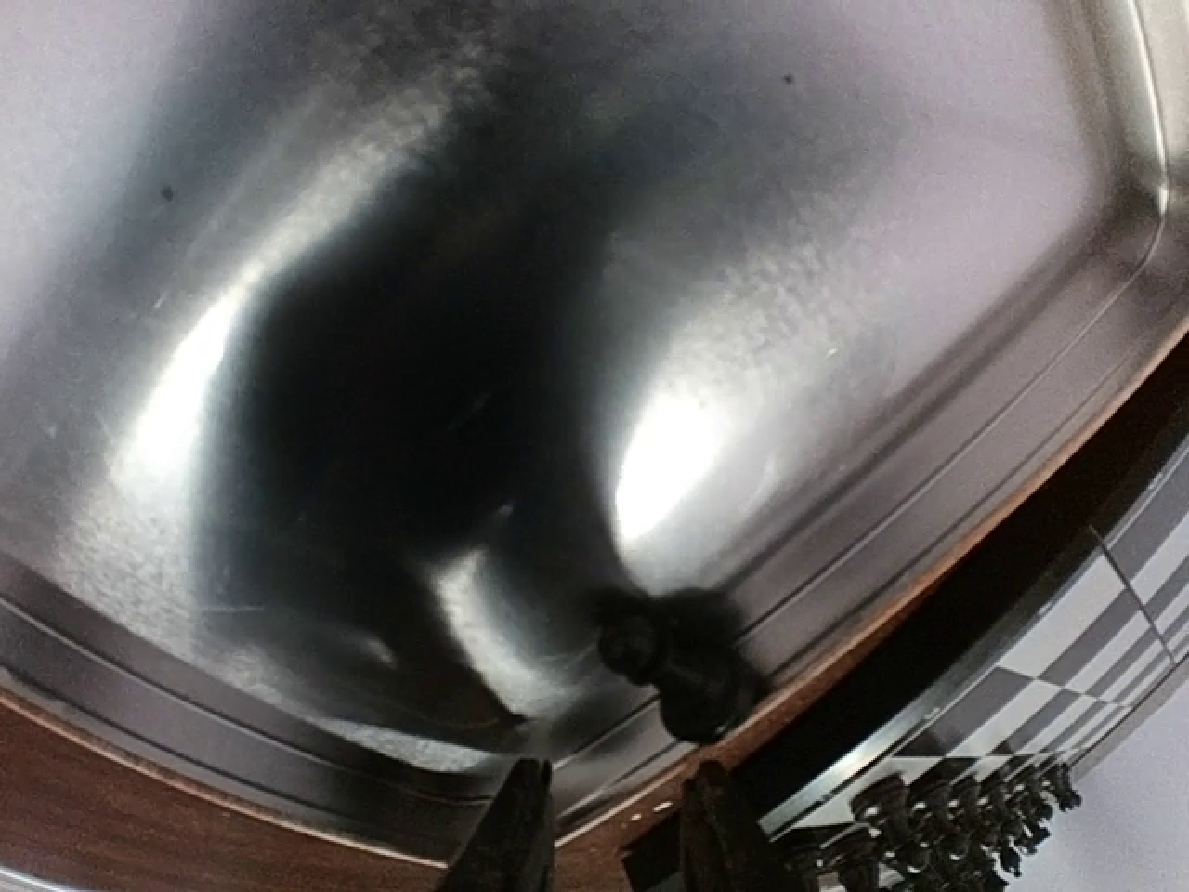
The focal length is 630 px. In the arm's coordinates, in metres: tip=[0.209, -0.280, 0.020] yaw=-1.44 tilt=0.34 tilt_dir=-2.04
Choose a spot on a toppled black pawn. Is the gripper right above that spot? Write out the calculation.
Toppled black pawn: pixel (708, 688)
Where the gripper would land: (605, 750)
Error right in the image ~ 0.015 m
Error up in the image ~ 0.020 m
Image right, in the arm's axes = (cos(yaw), sin(yaw)) = (cos(-1.44), sin(-1.44)) = (0.130, -0.991)
Image up, in the arm's axes = (-sin(yaw), cos(yaw)) = (0.991, 0.130)
Move = error right * image right + error up * image up = 0.015 * (0.130, -0.991) + 0.020 * (0.991, 0.130) = (0.022, -0.012) m
Target = tip + move = (0.209, -0.280) + (0.022, -0.012) = (0.231, -0.292) m
Distance to move = sqrt(0.022**2 + (-0.012)**2) = 0.025 m
Lined up (within 0.02 m)? 0.025 >= 0.02, so no
